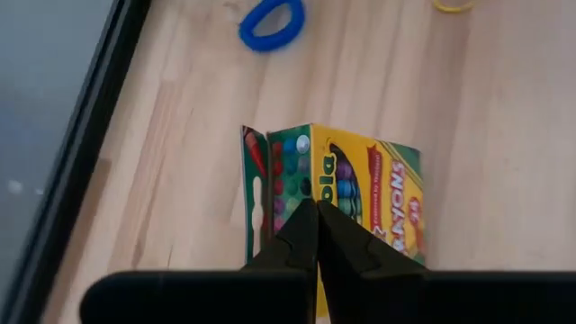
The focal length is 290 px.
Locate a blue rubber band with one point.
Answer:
[272, 22]

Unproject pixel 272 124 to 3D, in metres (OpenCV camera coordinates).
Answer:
(-0.014, -0.031, 0.224)

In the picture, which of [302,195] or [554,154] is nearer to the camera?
[302,195]

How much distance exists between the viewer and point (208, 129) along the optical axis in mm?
234

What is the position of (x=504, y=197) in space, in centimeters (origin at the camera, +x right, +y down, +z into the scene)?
(13.4, 2.1, 18.1)

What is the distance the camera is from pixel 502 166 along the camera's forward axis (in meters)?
0.185

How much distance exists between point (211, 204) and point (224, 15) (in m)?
0.165

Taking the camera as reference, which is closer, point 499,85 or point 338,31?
point 499,85

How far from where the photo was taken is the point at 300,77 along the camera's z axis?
22.7cm

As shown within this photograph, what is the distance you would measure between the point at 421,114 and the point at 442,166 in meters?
0.038

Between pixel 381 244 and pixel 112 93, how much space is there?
272 millimetres

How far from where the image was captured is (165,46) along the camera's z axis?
0.261 metres

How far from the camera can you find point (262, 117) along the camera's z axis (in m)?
0.226

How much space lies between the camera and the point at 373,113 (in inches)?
8.23

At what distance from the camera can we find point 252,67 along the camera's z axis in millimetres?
238

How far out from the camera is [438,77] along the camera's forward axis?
0.205 m

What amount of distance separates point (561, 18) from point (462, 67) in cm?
7.0
